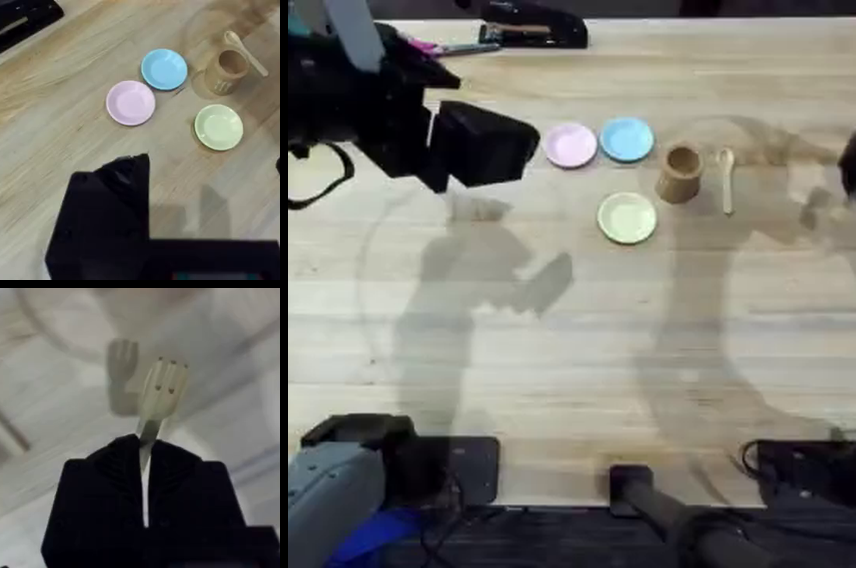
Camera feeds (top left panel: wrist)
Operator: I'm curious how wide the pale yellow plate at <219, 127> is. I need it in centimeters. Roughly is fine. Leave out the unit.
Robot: 8
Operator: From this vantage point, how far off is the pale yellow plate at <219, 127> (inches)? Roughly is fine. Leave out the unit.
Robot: 18
